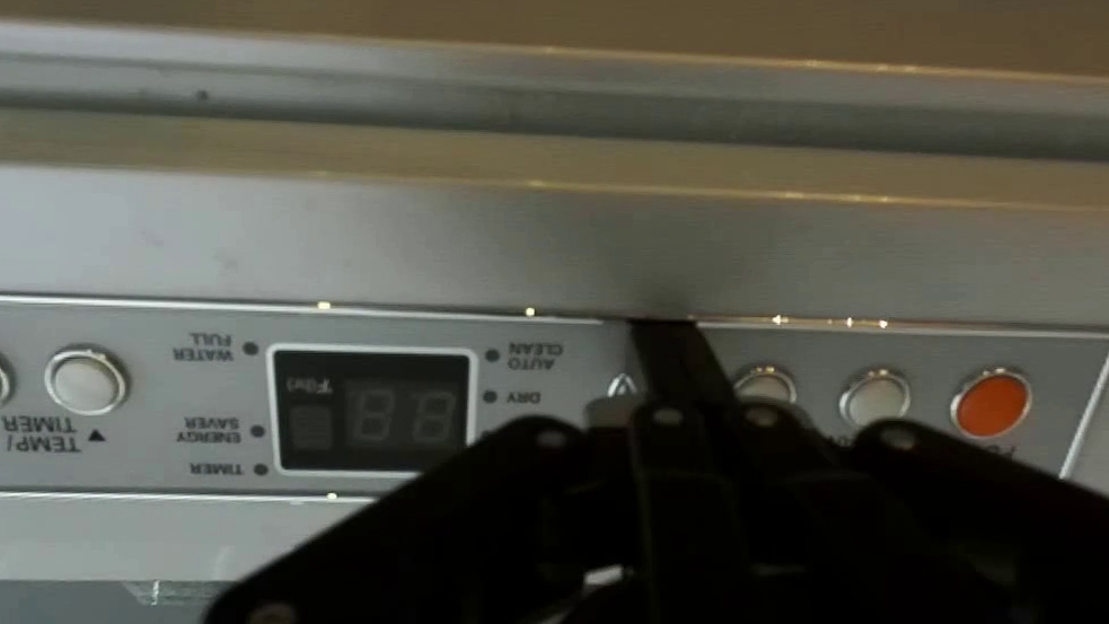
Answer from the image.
### If the robot picked up the orange button, which horizontal direction would it need to carry it to reach the dark display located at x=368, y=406?
left

### Is the dark display too wide for the robot's fingers, which open to 2 inches?
no

